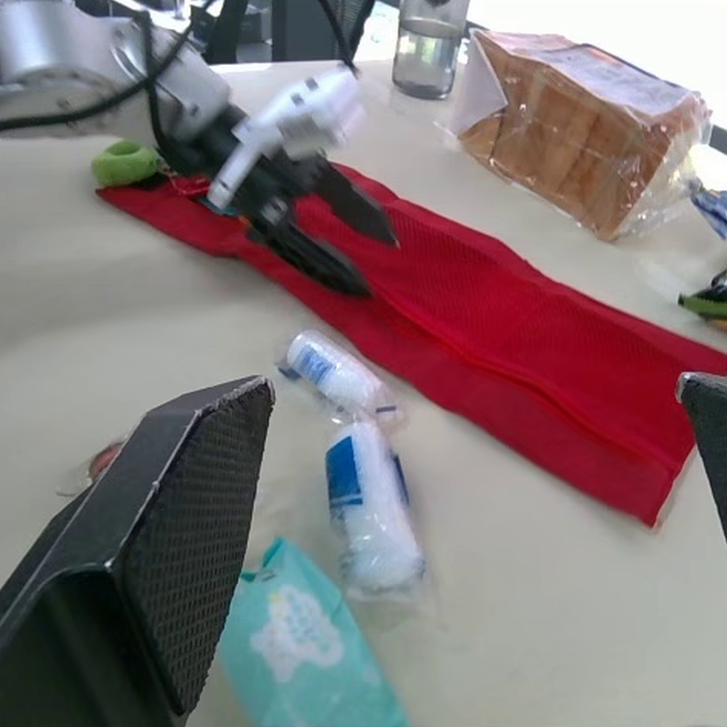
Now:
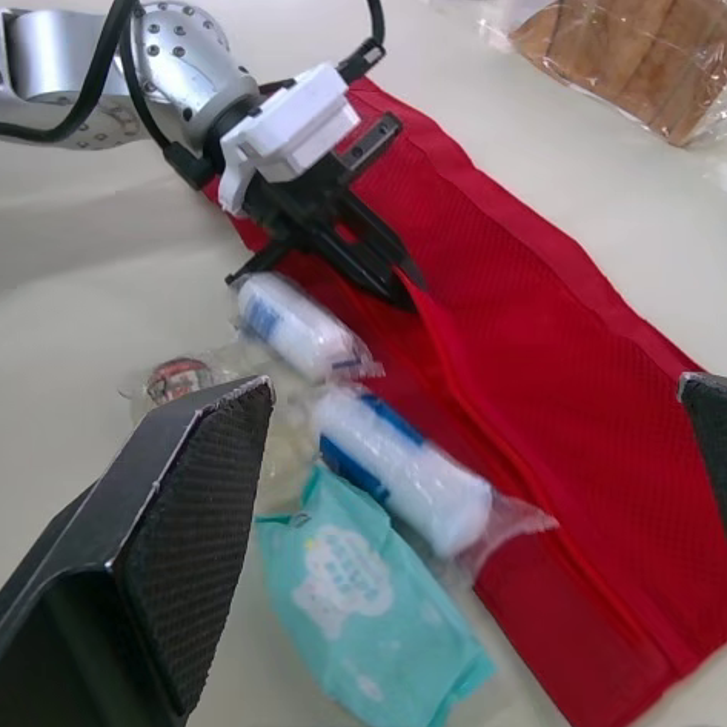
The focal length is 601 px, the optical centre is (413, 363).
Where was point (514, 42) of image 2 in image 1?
[462, 142]
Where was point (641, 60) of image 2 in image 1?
[572, 166]
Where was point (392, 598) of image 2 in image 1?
[341, 654]
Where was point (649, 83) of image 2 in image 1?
[579, 186]
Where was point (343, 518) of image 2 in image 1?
[302, 582]
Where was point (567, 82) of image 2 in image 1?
[510, 180]
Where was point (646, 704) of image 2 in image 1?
out of view
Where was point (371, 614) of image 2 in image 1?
[321, 666]
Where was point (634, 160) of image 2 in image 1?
[567, 253]
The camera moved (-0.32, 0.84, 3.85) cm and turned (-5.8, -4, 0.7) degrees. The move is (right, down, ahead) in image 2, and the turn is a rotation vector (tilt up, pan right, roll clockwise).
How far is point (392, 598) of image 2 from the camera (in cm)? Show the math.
In image 1: (341, 654)
Lens distortion: small
Corrected for the turn = (341, 654) rotated by (5.8, 4, -0.7) degrees = (388, 581)
Disparity in y = 581 - 598 = -17 px
Pixels from centre = 581 - 363 = 218 px
Depth = (focal length * move down - pixels from centre * move ahead) / disparity = (601 * 0.84 - 218 * 3.85) / (-17) = (504.84 - 839.3) / (-17) = -334.46 / (-17) = 19.7 cm
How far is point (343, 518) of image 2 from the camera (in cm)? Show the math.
In image 1: (302, 582)
Lens distortion: small
Corrected for the turn = (302, 582) rotated by (5.8, 4, -0.7) degrees = (350, 515)
Disparity in x = 350 - 343 = 7 px, too small to triangulate
Estimated depth: about 21.9 cm
